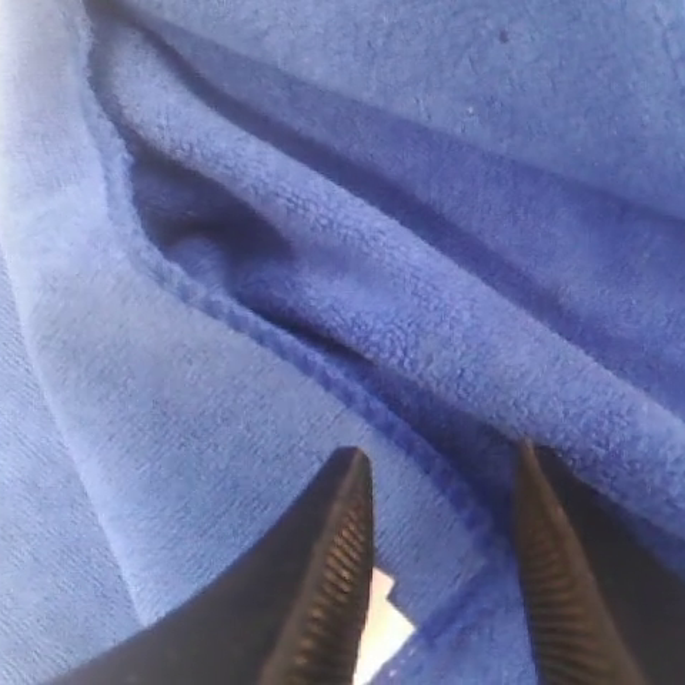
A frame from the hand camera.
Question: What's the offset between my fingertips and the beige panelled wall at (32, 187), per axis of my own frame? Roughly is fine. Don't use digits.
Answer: can't see any beige panelled wall

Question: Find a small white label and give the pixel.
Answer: (381, 628)

